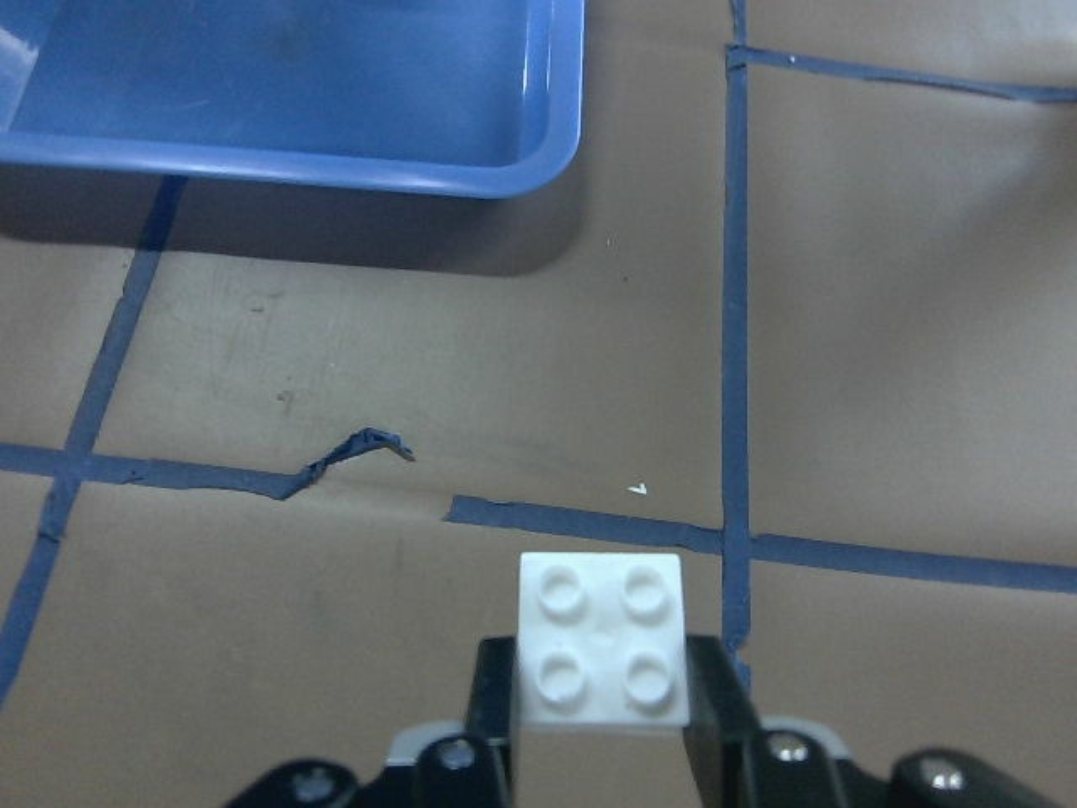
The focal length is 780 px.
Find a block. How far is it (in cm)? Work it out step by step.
Pixel: (599, 638)
Edge pixels: (602, 554), (602, 726)
Apparent size = 726 - 554 = 172 px
Actual size ≈ 3.1 cm
Distance from the camera = focal length * actual size / apparent size = 780 * 3.1 / 172 = 14.1 cm
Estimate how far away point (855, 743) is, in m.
0.26
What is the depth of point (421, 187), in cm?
29.4
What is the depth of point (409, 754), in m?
0.12
